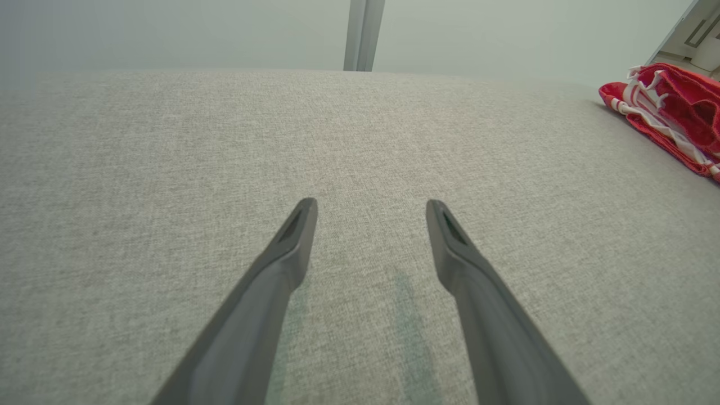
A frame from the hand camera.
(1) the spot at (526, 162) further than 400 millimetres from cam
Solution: No.
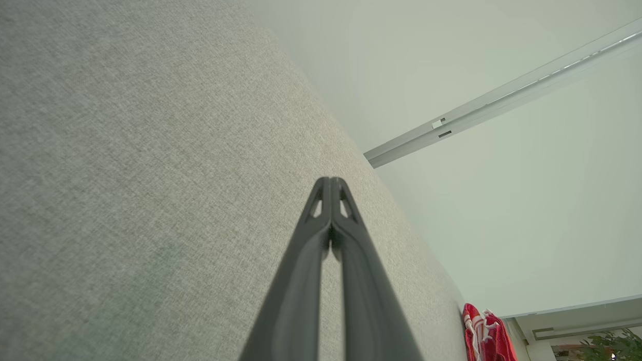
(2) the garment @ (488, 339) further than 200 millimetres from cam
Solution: Yes.
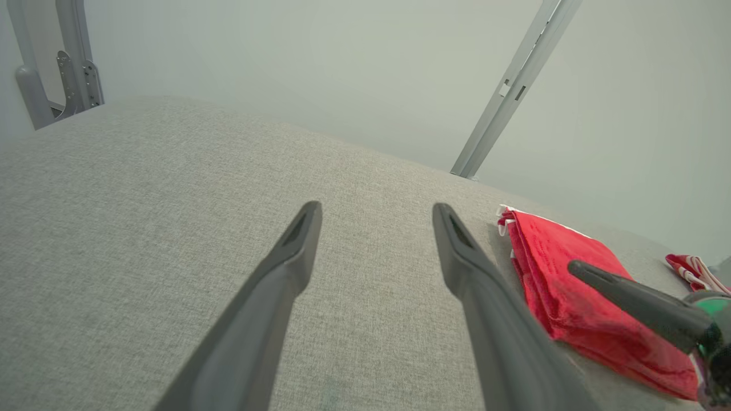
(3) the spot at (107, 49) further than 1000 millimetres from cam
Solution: No.
